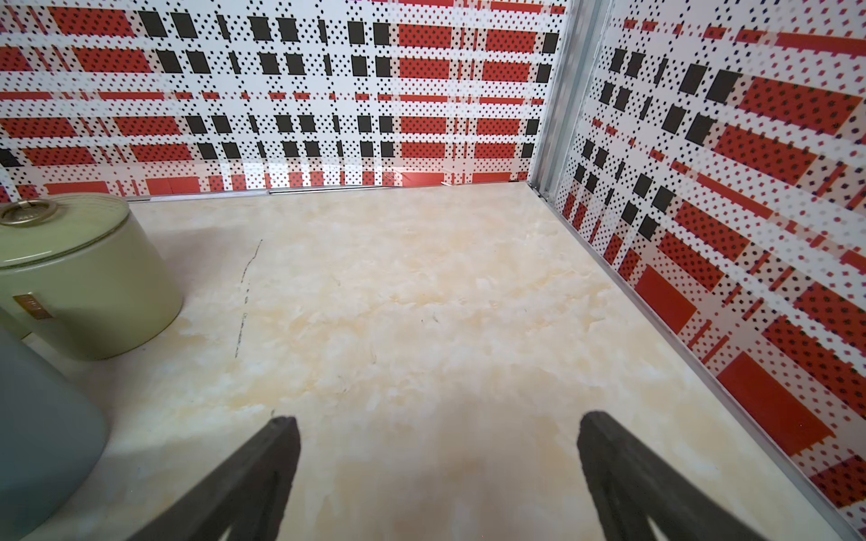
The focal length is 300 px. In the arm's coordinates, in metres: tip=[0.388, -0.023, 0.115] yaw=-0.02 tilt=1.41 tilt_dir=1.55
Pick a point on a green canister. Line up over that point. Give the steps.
Green canister: at (88, 288)
Spot straight below the gripper: below the image
Gap right in the image ≈ -0.222 m
Gap up in the image ≈ 0.099 m
Image right, in the arm's axes = (cos(yaw), sin(yaw)) = (cos(-0.02), sin(-0.02)) = (1.000, -0.020)
Image up, in the arm's axes = (-sin(yaw), cos(yaw)) = (0.020, 1.000)
Move = gap right × image right + gap up × image up = -0.222 × (1.000, -0.020) + 0.099 × (0.020, 1.000) = (-0.220, 0.103) m
Goal = tip + move = (0.388, -0.023) + (-0.220, 0.103) = (0.168, 0.080) m
Distance to move = √((-0.220)² + 0.103²) = 0.243 m
Lined up to begin with (within 0.02 m)? 0.243 ≥ 0.02, so no
